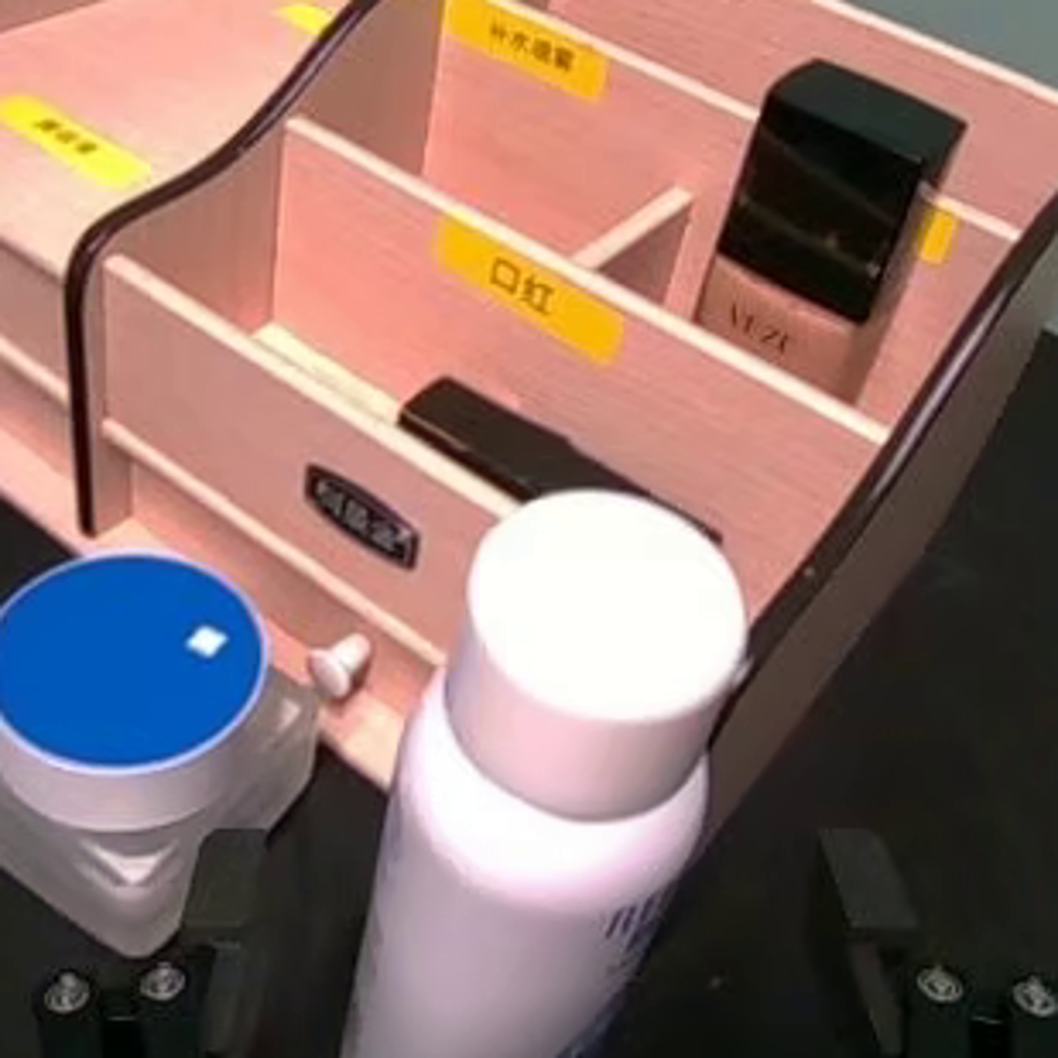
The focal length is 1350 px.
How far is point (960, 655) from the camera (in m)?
0.363
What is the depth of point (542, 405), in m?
0.309
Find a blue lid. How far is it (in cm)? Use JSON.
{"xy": [124, 659], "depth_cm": 25.8}
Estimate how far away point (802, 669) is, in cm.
28.6
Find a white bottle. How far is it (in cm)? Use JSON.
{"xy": [549, 772], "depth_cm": 16.2}
